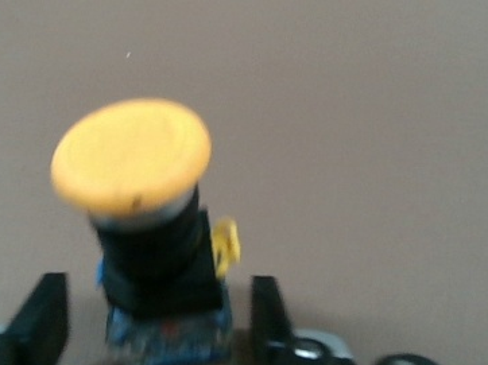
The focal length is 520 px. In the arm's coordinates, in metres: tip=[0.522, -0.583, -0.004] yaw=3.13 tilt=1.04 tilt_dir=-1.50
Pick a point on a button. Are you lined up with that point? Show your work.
Button: pixel (131, 154)
Going straight down, the gripper lands at: (158, 321)
Offset right in the picture ≈ 0.006 m, ignoring height (the point only appears left of the landing spot because of the viewpoint)
Offset up in the picture ≈ -0.001 m
Picture right, in the arm's axes = (cos(yaw), sin(yaw)) = (cos(3.13), sin(3.13)) = (-1.000, 0.012)
Picture up, in the arm's axes = (-sin(yaw), cos(yaw)) = (-0.012, -1.000)
Move = offset right × picture right + offset up × picture up = 0.006 × (-1.000, 0.012) + (-0.001) × (-0.012, -1.000) = (-0.006, 0.001) m
New position = tip + move = (0.522, -0.583) + (-0.006, 0.001) = (0.516, -0.582) m
Distance to move = √((-0.006)² + 0.001²) = 0.006 m
Lined up (within 0.02 m)? 0.006 < 0.02, so yes
